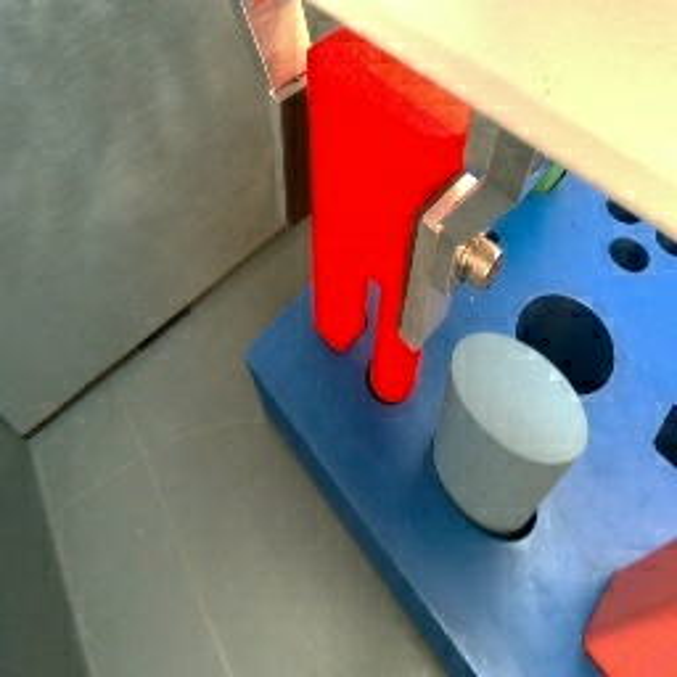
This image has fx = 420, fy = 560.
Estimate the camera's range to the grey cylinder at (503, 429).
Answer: 0.123 metres
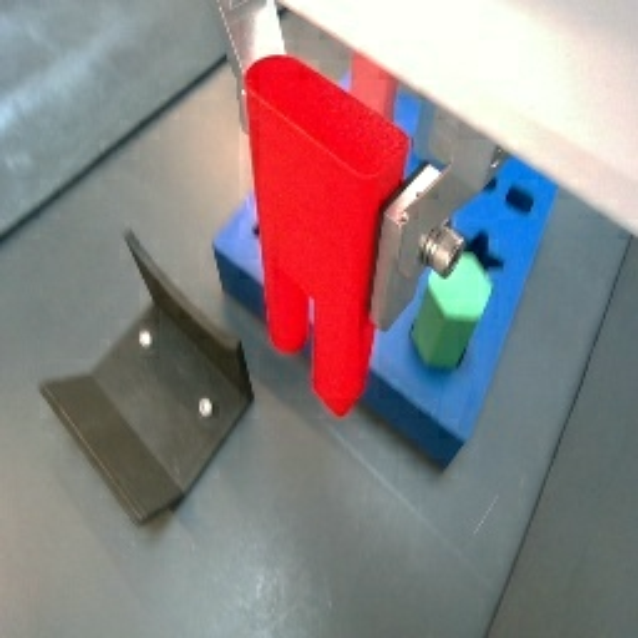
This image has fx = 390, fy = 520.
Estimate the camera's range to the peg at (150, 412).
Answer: 0.312 metres
